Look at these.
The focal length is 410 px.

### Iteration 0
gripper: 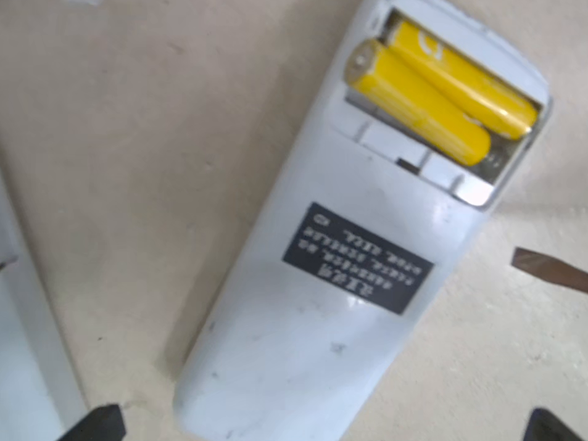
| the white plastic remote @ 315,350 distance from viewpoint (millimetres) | 122 |
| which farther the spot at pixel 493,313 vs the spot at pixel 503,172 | spot at pixel 493,313 |
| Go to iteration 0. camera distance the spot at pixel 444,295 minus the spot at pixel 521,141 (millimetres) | 36 |

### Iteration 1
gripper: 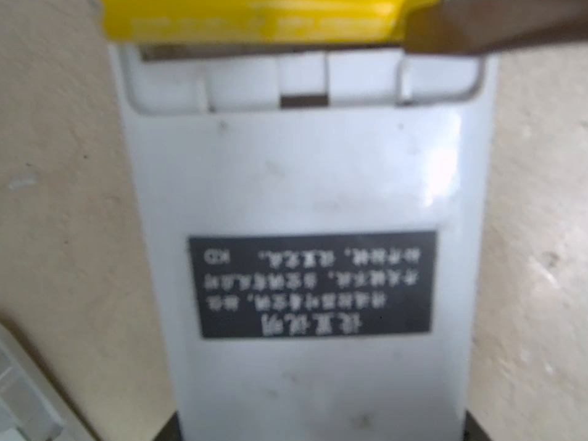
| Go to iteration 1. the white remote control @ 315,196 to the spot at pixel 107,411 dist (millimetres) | 103 |
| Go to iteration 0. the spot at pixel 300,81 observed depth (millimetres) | 110 |
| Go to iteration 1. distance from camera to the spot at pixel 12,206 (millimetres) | 104 |
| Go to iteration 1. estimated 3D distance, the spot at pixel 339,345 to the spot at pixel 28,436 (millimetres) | 97 |
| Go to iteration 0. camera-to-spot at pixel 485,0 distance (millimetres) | 102 |
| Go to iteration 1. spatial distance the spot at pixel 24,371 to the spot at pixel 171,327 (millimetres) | 73 |
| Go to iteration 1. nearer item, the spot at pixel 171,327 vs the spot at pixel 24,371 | spot at pixel 171,327 |
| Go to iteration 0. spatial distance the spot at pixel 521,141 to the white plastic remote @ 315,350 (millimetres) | 77 |
